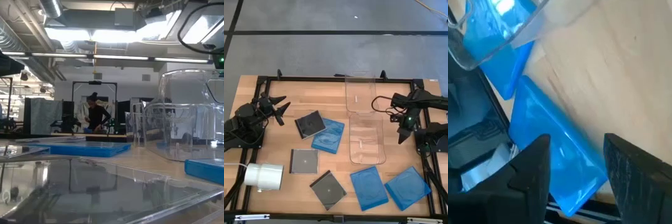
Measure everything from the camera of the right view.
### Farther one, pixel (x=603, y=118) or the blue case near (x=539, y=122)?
The blue case near (x=539, y=122).

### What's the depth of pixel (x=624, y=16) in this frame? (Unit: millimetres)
176 millimetres.

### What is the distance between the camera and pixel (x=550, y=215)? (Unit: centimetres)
38.3 centimetres.

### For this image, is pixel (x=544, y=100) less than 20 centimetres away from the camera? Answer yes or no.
No.

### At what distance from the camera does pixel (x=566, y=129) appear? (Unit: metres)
0.281 metres.

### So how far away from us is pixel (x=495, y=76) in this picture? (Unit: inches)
14.4 inches.

